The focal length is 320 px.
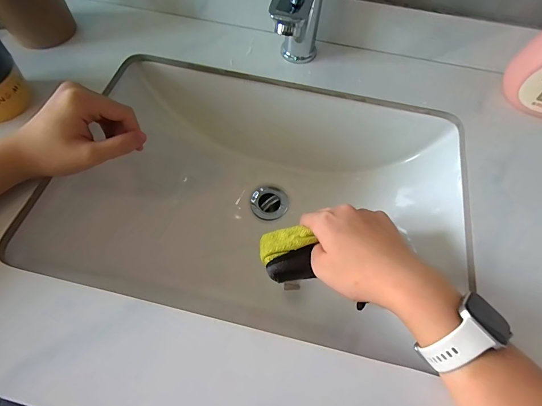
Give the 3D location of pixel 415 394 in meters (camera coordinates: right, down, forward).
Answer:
(0.111, 0.148, 0.246)

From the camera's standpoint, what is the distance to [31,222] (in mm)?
318

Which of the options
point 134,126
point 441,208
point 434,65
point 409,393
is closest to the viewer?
point 409,393

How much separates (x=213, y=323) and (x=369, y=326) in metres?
0.20

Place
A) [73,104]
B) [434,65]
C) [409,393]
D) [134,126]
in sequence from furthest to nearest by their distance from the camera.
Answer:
1. [434,65]
2. [134,126]
3. [73,104]
4. [409,393]

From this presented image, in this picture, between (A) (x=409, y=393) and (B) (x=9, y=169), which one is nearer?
(A) (x=409, y=393)

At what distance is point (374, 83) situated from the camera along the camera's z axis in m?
0.42

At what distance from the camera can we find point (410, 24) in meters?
0.41

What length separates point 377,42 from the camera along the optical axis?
17.10 inches

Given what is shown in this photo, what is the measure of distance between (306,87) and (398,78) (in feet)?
0.41

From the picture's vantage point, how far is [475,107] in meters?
0.41

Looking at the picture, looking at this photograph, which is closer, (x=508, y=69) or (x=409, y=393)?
(x=409, y=393)

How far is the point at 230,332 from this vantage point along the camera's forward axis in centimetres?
26.9

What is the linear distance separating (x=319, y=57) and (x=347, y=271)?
306 millimetres

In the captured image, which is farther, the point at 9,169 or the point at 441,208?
the point at 441,208

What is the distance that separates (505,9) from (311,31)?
0.24 meters

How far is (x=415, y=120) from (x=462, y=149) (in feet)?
0.29

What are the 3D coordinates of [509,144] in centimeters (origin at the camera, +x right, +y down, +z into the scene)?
(28.2, -6.9, 37.7)

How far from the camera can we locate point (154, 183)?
1.270 feet

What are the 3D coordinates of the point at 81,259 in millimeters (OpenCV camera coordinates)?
(-206, 62, 348)

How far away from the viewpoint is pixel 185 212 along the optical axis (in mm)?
413

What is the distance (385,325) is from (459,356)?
155mm

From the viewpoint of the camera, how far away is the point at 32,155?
305 millimetres
